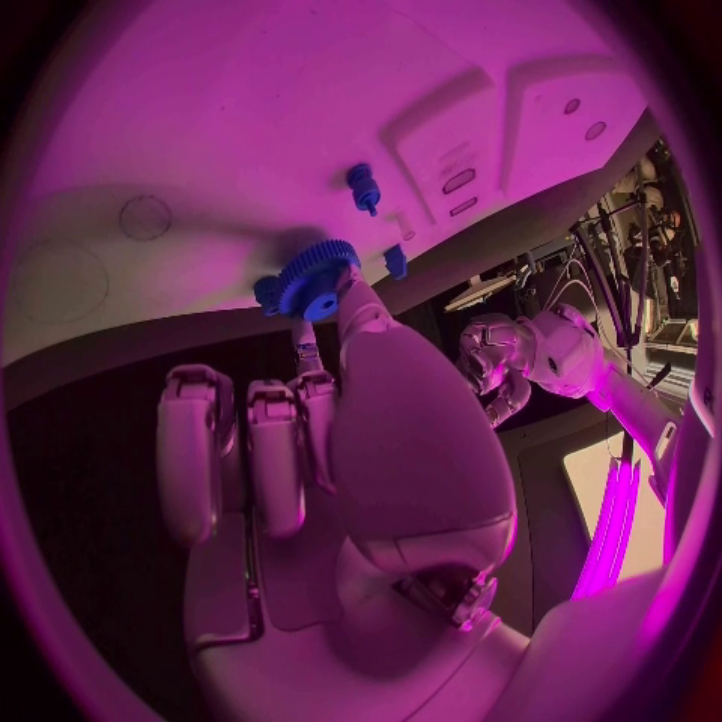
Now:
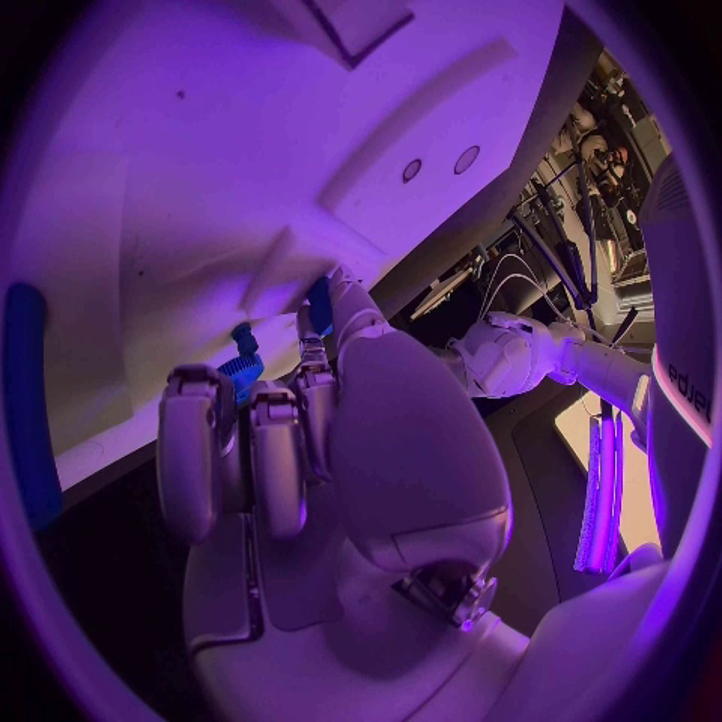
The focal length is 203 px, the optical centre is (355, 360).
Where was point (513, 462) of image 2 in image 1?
[514, 486]
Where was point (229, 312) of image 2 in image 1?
[369, 130]
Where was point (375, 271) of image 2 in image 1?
[485, 202]
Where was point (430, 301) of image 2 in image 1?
[466, 298]
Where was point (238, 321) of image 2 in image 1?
[365, 157]
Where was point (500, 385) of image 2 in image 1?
[565, 375]
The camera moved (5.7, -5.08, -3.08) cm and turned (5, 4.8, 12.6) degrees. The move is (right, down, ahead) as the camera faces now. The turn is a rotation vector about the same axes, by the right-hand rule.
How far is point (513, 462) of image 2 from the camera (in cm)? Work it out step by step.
Match in image 1: (514, 486)
Lens distortion: too large to triangulate
Depth by eye ≈ 173.5 cm
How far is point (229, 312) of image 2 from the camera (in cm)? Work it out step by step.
Match in image 1: (369, 130)
Lens distortion: too large to triangulate
Depth by eye ≈ 10.4 cm
